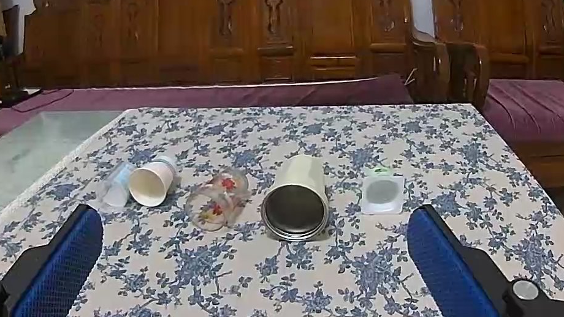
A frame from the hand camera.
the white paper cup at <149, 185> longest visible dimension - 99mm
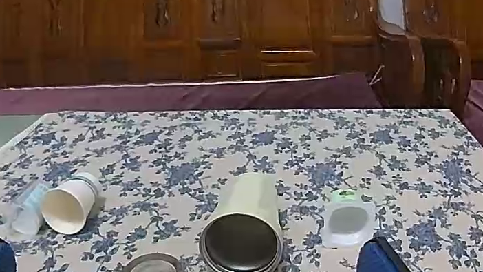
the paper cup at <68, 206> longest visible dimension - 95mm
